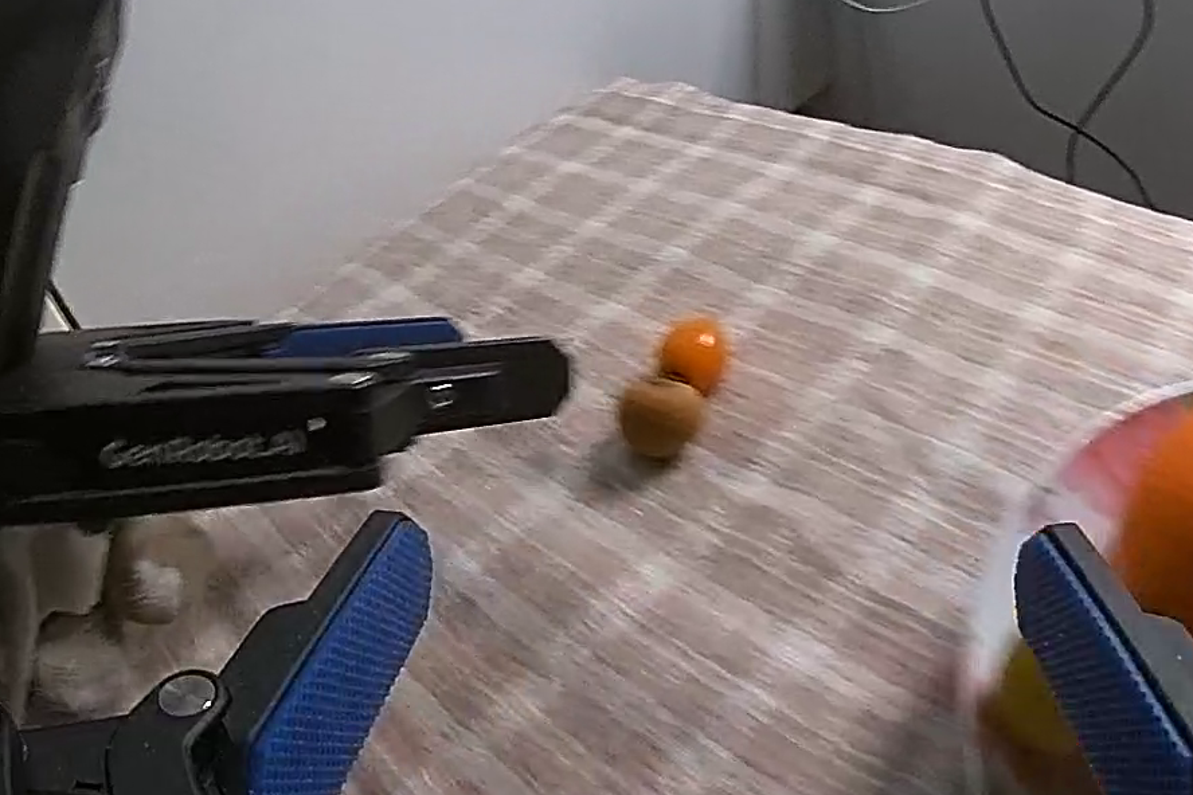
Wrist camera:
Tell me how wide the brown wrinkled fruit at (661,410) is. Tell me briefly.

Edge to edge, the brown wrinkled fruit at (661,410) spans 0.026m.

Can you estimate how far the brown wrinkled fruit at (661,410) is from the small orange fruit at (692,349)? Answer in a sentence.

As the crow flies, the small orange fruit at (692,349) to the brown wrinkled fruit at (661,410) is 0.029m.

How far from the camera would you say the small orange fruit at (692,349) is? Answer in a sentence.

Along the camera's viewing axis, the small orange fruit at (692,349) is 0.279m out.

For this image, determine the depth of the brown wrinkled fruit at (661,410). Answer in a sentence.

From the viewpoint of this photo, the brown wrinkled fruit at (661,410) is 0.258m away.

